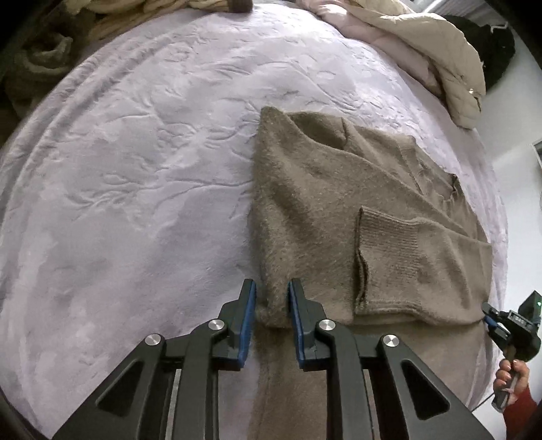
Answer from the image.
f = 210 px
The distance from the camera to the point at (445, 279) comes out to 168 mm.
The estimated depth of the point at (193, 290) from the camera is 117 mm.
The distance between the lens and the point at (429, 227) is 169 mm.
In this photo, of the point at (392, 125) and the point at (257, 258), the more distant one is the point at (392, 125).
